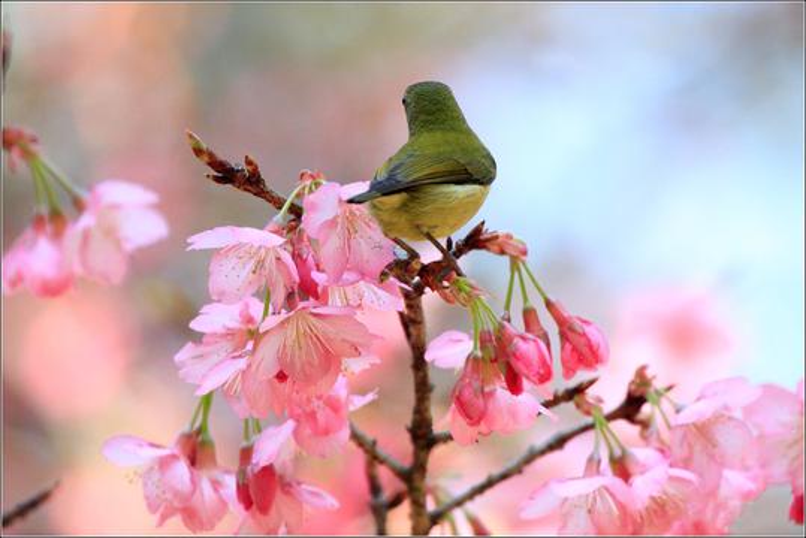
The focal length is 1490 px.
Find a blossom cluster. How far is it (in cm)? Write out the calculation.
Pixel: (685, 465)
Edges: (521, 516), (802, 423)
Apparent span = sqrt((802 - 521)^2 + (516 - 423)^2) = 296 px
Actual span ≈ 10.8 cm
Depth = focal length * actual span / apparent span = 1490 * 10.8 / 296 = 54.4 cm
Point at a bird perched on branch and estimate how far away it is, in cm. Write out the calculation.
Pixel: (431, 171)
Edges: (411, 239), (452, 91)
Apparent span = sqrt((452 - 411)^2 + (239 - 91)^2) = 154 px
Actual span ≈ 4.8 cm
Depth = focal length * actual span / apparent span = 1490 * 4.8 / 154 = 46.4 cm
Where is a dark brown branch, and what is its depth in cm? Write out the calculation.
Pixel: (536, 453)
Edges: (429, 514), (643, 396)
Apparent span = sqrt((643 - 429)^2 + (514 - 396)^2) = 244 px
Actual span ≈ 9.2 cm
Depth = focal length * actual span / apparent span = 1490 * 9.2 / 244 = 56.2 cm
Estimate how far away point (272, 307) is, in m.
0.468
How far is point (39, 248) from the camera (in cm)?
66.6
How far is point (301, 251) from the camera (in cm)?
46.6
